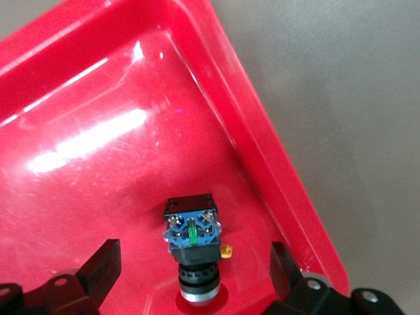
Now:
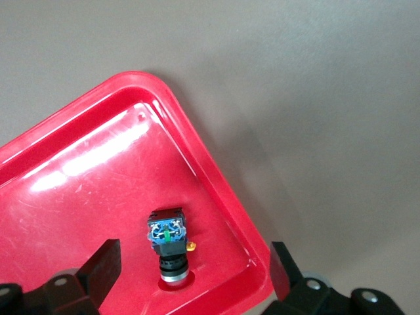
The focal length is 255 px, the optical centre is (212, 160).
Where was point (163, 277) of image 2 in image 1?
[184, 295]
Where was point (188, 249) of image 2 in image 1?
[222, 255]
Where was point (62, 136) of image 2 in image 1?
[32, 76]
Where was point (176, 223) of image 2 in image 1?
[207, 217]
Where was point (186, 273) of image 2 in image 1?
[216, 291]
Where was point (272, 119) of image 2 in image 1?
[351, 68]
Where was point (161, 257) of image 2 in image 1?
[182, 266]
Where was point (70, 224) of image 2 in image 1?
[51, 213]
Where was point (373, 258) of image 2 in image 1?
out of view
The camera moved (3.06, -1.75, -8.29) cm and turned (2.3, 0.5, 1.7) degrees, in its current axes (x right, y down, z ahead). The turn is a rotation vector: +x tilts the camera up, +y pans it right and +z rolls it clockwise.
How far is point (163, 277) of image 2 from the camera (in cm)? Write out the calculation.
Match in image 1: (184, 295)
Lens distortion: small
Corrected for the turn = (184, 295) rotated by (-2.3, -0.5, -1.7) degrees = (185, 309)
Disparity in y = 309 − 277 = 32 px
Pixels from centre = 309 − 160 = 149 px
Depth = (focal length × move down − pixels from centre × move ahead) / disparity = (255 × (-1.75) − 149 × (-8.29)) / 32 = (-446.25 − (-1235.21)) / 32 = 788.96 / 32 = 24.7 cm
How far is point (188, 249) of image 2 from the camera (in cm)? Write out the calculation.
Match in image 1: (222, 255)
Lens distortion: small
Corrected for the turn = (222, 255) rotated by (-2.3, -0.5, -1.7) degrees = (223, 266)
Disparity in x = 223 − 188 = 35 px
Pixels from centre = 223 − 212 = 11 px
Depth = (focal length × move right − pixels from centre × move ahead) / disparity = (255 × 3.06 − 11 × (-8.29)) / 35 = (780.3 − (-91.19)) / 35 = 871.49 / 35 = 24.9 cm
